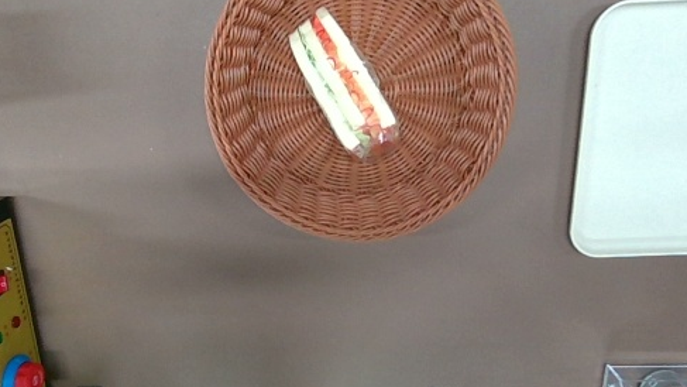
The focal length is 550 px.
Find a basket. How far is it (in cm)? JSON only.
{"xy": [456, 86], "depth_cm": 54.7}
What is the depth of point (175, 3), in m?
0.55
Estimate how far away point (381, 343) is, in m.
0.66
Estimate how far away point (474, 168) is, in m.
0.53
